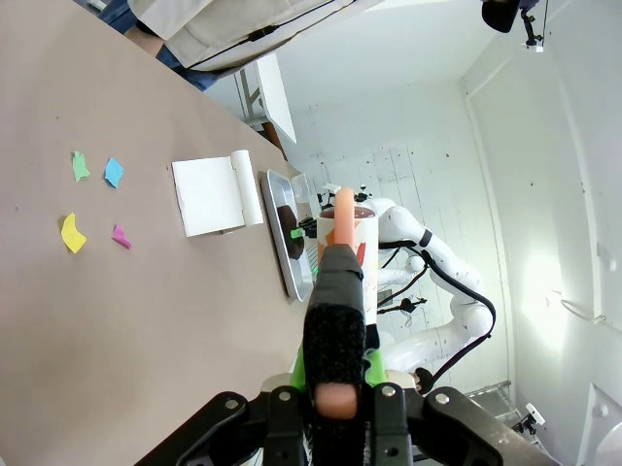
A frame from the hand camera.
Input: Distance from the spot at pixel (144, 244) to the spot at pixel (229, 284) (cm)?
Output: about 22.3 centimeters
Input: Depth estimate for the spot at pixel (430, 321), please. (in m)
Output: about 3.731 meters
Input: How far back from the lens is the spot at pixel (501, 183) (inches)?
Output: about 129.5 inches
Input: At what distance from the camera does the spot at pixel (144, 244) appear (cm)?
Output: about 34.5 centimeters
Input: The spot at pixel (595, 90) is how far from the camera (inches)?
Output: about 58.0 inches
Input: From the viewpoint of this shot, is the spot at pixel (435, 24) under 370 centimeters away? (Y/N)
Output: Y
